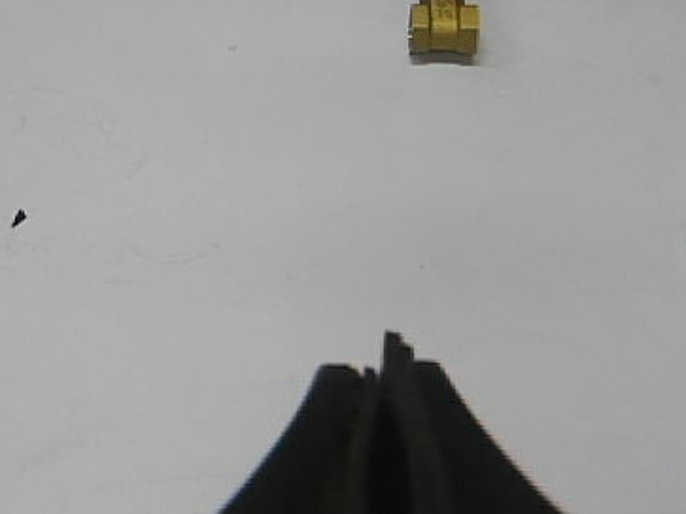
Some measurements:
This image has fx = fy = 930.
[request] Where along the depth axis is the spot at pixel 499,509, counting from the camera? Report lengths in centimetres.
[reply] 7.8 cm
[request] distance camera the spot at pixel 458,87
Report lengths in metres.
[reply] 0.459 m
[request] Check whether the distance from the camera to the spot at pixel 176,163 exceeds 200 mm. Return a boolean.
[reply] true
